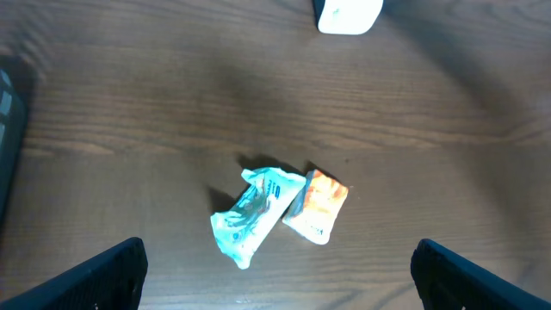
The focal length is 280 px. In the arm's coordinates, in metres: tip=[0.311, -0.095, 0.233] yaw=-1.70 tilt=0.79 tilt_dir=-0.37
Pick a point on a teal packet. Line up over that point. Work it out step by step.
Teal packet: pixel (242, 225)
Spot straight below the gripper: (229, 245)
Error right in the picture ≈ 0.012 m
Error up in the picture ≈ 0.021 m
Picture right, in the arm's axes = (cos(yaw), sin(yaw)) = (cos(-1.70), sin(-1.70)) = (-0.129, -0.992)
Picture up, in the arm's axes = (-sin(yaw), cos(yaw)) = (0.992, -0.129)
Move = error right × picture right + error up × picture up = 0.012 × (-0.129, -0.992) + 0.021 × (0.992, -0.129) = (0.019, -0.015) m
Target = tip + move = (0.311, -0.095) + (0.019, -0.015) = (0.330, -0.110) m
Length of the move = √(0.019² + (-0.015)²) = 0.024 m
Already lined up (within 0.02 m)? 0.024 ≥ 0.02, so no
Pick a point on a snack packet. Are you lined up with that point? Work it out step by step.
Snack packet: pixel (311, 216)
Spot straight below the gripper: (229, 245)
Error right in the picture ≈ 0.090 m
Error up in the picture ≈ 0.032 m
Picture right, in the arm's axes = (cos(yaw), sin(yaw)) = (cos(-1.70), sin(-1.70)) = (-0.129, -0.992)
Picture up, in the arm's axes = (-sin(yaw), cos(yaw)) = (0.992, -0.129)
Move = error right × picture right + error up × picture up = 0.090 × (-0.129, -0.992) + 0.032 × (0.992, -0.129) = (0.020, -0.093) m
Target = tip + move = (0.311, -0.095) + (0.020, -0.093) = (0.331, -0.188) m
Length of the move = √(0.020² + (-0.093)²) = 0.095 m
Lined up (within 0.02 m)? 0.095 ≥ 0.02, so no
